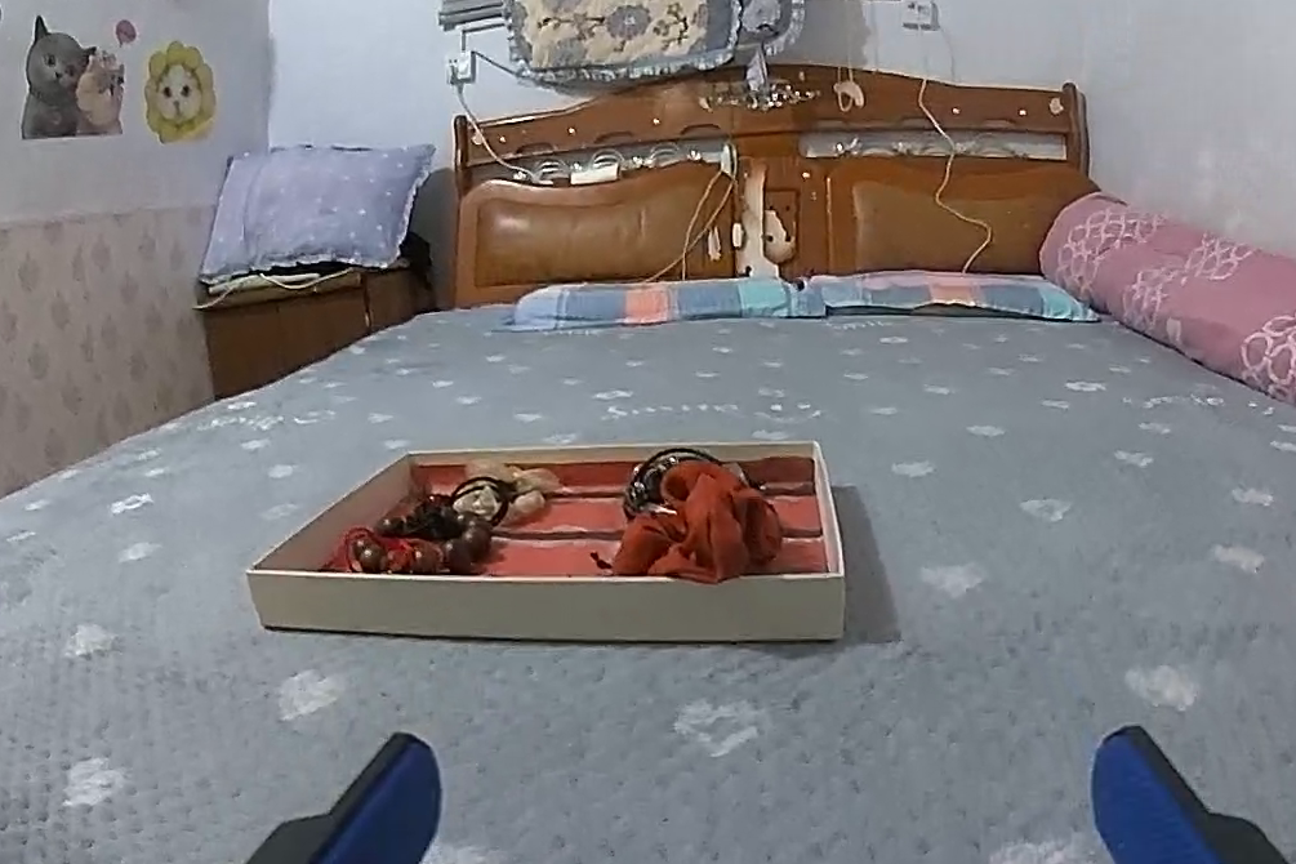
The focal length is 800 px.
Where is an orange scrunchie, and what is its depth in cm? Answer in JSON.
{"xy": [720, 530], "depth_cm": 36.9}
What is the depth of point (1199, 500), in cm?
52.5
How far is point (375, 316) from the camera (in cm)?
183.6
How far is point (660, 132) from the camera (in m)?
1.996
